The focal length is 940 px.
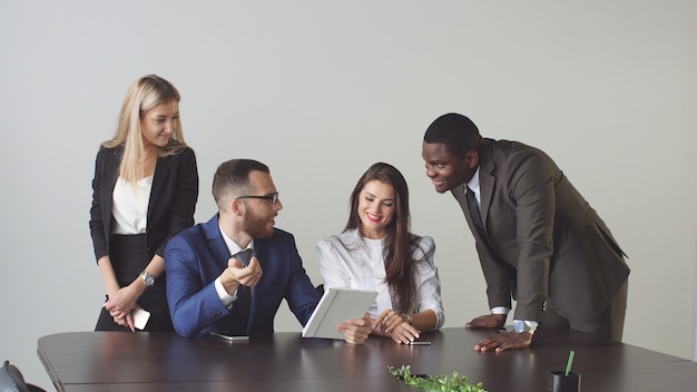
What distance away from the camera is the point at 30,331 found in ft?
16.2

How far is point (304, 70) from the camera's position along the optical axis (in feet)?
17.6

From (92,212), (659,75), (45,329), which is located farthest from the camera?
(659,75)

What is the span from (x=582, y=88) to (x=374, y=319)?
121 inches

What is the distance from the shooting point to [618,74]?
6176mm

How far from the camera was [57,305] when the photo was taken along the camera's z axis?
16.4ft

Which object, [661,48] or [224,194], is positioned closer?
[224,194]

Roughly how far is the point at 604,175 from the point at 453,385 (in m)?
4.22

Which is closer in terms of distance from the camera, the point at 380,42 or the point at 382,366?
the point at 382,366

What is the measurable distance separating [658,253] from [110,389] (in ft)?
16.0

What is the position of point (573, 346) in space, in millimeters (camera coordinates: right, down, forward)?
(784, 524, 3260)

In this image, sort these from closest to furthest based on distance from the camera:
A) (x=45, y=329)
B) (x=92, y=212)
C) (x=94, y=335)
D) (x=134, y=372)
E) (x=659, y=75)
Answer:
(x=134, y=372) < (x=94, y=335) < (x=92, y=212) < (x=45, y=329) < (x=659, y=75)

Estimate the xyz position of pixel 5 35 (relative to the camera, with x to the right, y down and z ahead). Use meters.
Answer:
(-1.75, -0.82, 4.79)

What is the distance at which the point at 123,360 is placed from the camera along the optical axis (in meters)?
2.69

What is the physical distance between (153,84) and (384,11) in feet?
7.12

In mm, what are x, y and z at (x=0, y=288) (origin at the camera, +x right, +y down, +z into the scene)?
(-1804, 482, 4863)

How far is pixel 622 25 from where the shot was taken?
6191 mm

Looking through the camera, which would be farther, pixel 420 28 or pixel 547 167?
pixel 420 28

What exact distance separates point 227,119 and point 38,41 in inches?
41.8

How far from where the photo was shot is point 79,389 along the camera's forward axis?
226 centimetres

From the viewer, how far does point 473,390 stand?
7.30 ft

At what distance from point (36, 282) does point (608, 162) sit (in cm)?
366

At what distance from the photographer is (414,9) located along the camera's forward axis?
566cm
